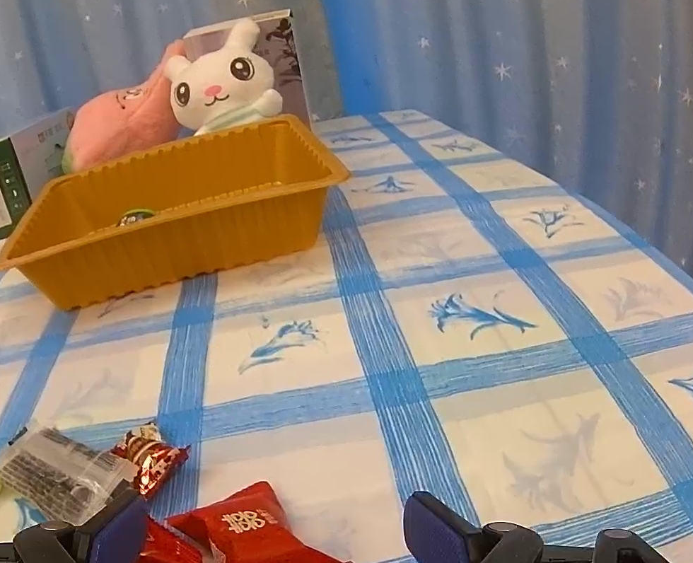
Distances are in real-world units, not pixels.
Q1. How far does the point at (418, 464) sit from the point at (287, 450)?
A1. 6.3 cm

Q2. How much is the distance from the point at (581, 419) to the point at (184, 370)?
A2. 22.4 cm

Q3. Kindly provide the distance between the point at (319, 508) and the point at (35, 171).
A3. 60.1 cm

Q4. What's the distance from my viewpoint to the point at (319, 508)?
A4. 20.7 cm

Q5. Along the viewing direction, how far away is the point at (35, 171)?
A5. 59.3 cm

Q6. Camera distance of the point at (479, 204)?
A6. 46.2 cm

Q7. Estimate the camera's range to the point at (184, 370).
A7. 30.3 cm

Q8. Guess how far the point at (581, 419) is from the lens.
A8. 23.3 cm

